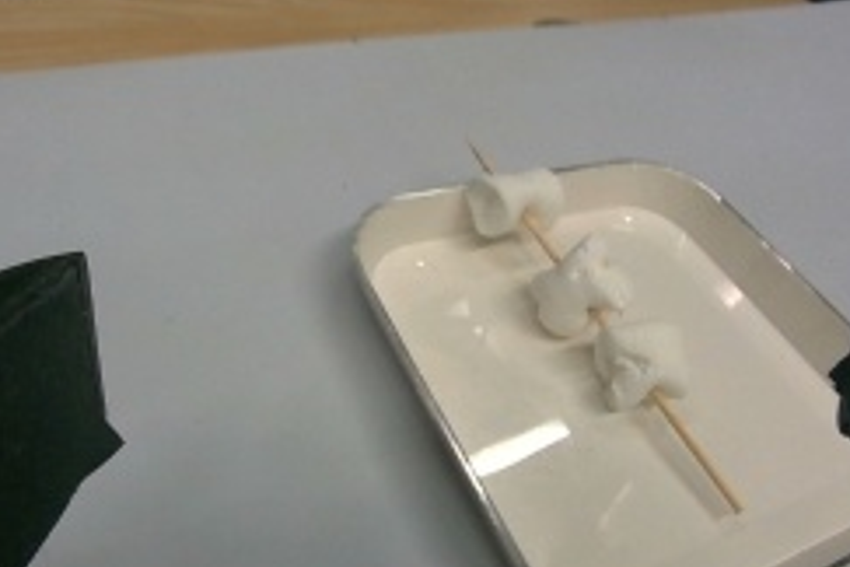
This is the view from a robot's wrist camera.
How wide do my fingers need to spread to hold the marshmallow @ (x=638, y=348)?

roughly 2.6 cm

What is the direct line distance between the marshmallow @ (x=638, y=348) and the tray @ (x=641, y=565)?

6.1 cm

